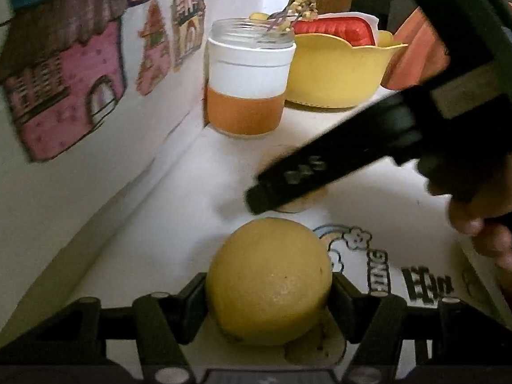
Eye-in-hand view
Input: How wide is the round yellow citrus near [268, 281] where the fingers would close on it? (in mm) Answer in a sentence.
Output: Width-wise, the round yellow citrus near [268, 281] comes in at 49 millimeters.
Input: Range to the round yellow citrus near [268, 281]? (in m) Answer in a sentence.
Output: The camera sees the round yellow citrus near [268, 281] at a depth of 0.119 meters.
